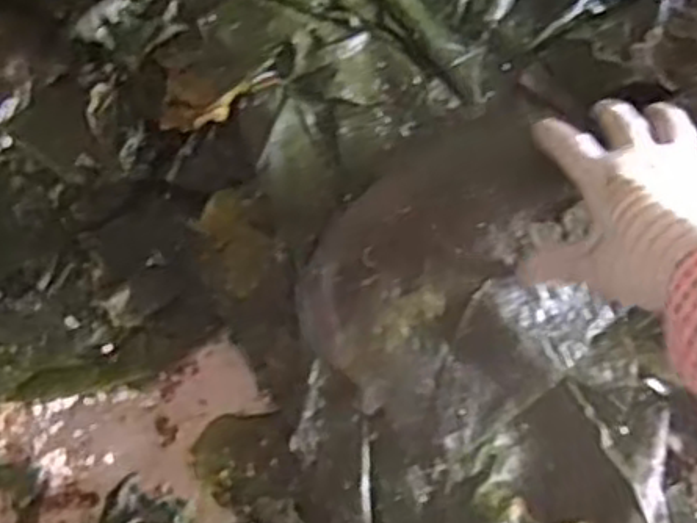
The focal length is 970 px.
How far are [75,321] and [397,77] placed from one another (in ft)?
0.900

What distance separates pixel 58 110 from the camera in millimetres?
696

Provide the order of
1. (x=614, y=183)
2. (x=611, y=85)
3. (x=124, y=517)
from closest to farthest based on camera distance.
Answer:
(x=614, y=183)
(x=124, y=517)
(x=611, y=85)

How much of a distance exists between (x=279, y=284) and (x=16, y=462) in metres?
0.198

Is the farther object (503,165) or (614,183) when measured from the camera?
(503,165)

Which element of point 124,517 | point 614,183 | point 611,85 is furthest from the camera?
point 611,85

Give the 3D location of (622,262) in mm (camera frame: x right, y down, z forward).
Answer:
(154, 0, 537)

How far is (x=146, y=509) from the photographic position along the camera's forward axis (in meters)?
0.606

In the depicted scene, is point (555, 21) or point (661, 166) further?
point (555, 21)

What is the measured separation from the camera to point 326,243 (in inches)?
24.09

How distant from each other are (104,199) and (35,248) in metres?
0.056

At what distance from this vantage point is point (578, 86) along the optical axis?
0.670 m

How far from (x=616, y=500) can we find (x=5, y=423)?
0.388 meters

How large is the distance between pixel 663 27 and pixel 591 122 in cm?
14.4

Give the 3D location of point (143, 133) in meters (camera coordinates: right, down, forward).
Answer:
(-0.140, -0.088, 0.670)

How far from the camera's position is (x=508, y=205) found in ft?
1.998

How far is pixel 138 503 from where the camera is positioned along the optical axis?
0.607m

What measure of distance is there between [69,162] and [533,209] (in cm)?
32.7

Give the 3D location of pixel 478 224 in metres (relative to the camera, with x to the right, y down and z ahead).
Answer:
(0.082, -0.023, 0.607)

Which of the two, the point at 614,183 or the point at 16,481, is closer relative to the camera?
the point at 614,183

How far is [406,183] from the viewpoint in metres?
0.619

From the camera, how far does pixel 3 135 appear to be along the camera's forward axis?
693 mm

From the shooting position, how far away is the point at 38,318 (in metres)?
0.649
